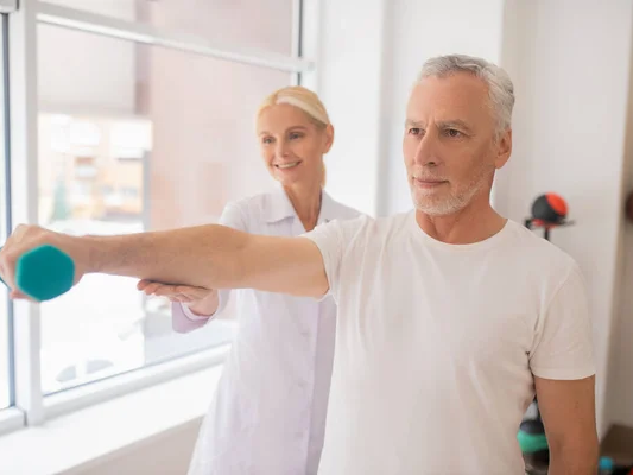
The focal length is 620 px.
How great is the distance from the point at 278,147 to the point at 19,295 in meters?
1.14

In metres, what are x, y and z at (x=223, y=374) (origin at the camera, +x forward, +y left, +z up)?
(1.78, 0.27, -0.40)

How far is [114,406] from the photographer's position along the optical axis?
2343 millimetres

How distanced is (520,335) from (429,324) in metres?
0.17

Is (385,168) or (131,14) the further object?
(385,168)

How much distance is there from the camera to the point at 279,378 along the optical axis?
5.68 feet

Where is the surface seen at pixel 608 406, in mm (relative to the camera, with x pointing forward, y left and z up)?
(3421, -1612, -934)

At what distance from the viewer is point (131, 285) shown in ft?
8.91

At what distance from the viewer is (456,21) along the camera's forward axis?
2999 mm

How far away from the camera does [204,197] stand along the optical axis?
3117mm

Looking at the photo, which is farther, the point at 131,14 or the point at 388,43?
the point at 388,43

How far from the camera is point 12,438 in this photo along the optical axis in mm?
2015

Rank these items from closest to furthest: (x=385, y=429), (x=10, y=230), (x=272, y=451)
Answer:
(x=385, y=429) → (x=272, y=451) → (x=10, y=230)

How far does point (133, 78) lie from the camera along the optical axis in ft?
8.72

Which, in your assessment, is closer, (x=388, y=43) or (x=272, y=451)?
(x=272, y=451)

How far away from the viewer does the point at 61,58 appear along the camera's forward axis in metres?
2.27

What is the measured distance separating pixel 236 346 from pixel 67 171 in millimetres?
1088

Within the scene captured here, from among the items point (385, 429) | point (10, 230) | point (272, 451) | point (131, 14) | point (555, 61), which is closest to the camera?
point (385, 429)

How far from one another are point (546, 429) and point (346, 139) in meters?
2.23

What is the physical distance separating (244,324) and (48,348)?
102 centimetres

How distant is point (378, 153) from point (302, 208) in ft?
4.44

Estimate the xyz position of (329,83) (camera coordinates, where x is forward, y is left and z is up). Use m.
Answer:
(3.27, -0.07, 0.81)

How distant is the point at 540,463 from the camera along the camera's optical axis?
284 cm
